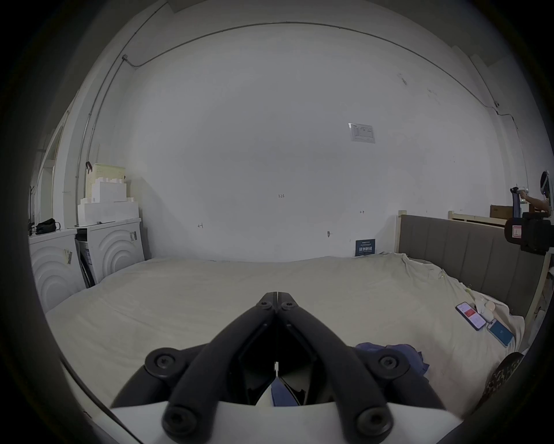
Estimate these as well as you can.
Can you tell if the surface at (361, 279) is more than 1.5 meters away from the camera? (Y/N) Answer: N
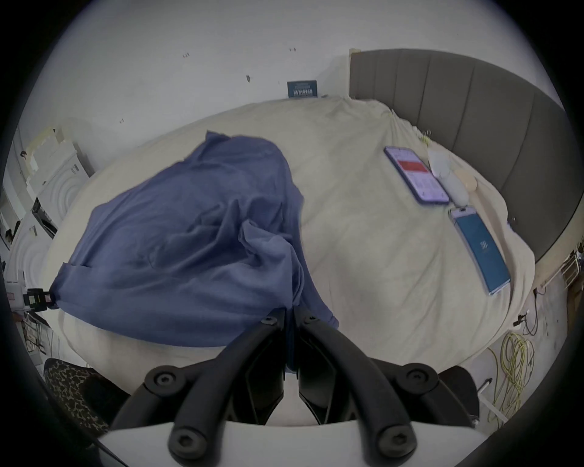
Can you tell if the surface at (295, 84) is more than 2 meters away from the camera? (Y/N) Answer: N
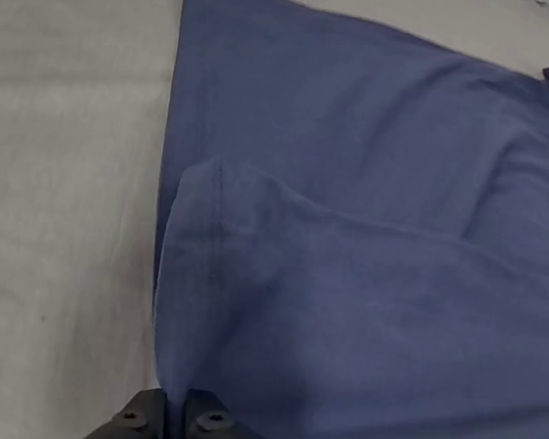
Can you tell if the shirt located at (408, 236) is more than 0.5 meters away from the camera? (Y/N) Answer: N
